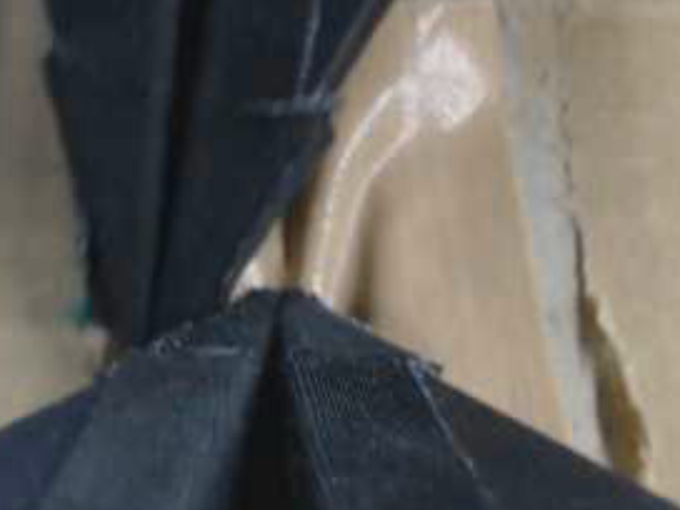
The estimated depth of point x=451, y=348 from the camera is 168 mm.
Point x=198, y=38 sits 132 mm from the camera.
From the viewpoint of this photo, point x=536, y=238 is 160 mm away.
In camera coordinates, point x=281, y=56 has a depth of 126 mm.
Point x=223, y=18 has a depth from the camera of 126 mm.
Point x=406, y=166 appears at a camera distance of 162 mm.
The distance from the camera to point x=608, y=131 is 167 mm.
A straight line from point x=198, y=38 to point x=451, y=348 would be 51 mm long.
